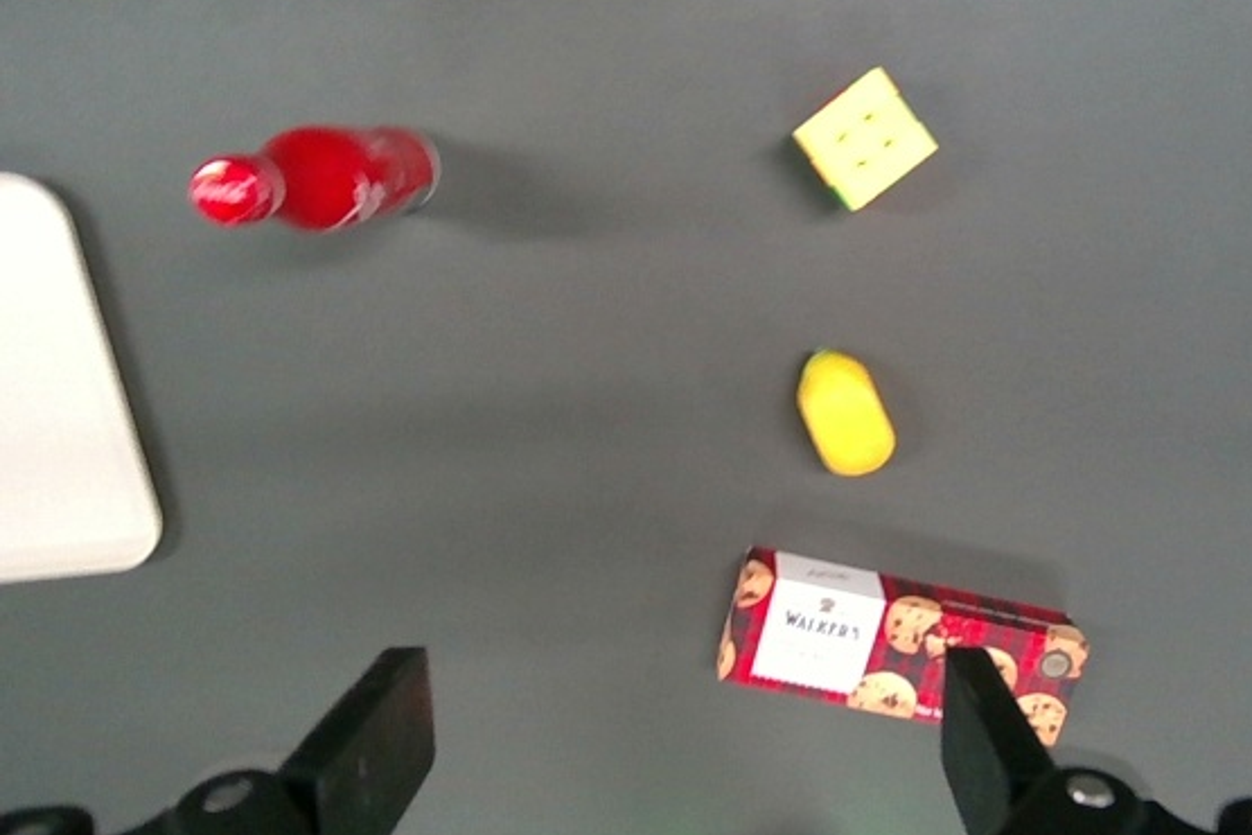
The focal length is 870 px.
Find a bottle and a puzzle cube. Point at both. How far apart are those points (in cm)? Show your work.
Bottle: at (319, 177), depth ≈ 41.2 cm
Puzzle cube: at (865, 138), depth ≈ 48.3 cm
Offset in the image plane ≈ 27.3 cm
Depth offset = 48.3 - 41.2 = 7.1 cm
Distance = √(offset in the image plane² + depth offset²) = √(27.3² + 7.1²) = 28.2 cm
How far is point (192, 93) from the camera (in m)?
0.521
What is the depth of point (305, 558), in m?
0.602
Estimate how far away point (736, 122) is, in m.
0.532
